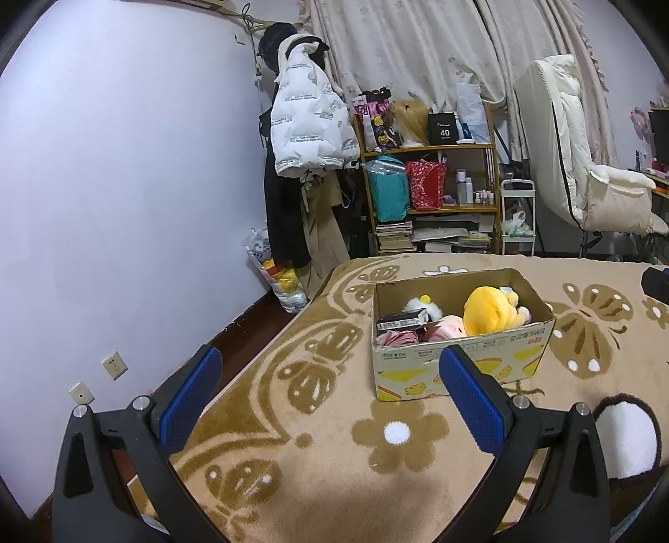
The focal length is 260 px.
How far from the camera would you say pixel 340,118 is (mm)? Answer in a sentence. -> In this image, the depth of pixel 340,118 is roughly 1022 mm.
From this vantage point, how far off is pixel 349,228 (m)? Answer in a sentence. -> The z-distance from the camera to pixel 349,228 is 1.405 m.
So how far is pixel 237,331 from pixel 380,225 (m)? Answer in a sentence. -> The segment joining pixel 237,331 and pixel 380,225 has a length of 0.931 m.
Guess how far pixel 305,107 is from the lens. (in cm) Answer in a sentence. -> Looking through the camera, pixel 305,107 is about 91.4 cm away.
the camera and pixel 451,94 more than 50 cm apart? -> Yes.
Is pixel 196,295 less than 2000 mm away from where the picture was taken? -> Yes.
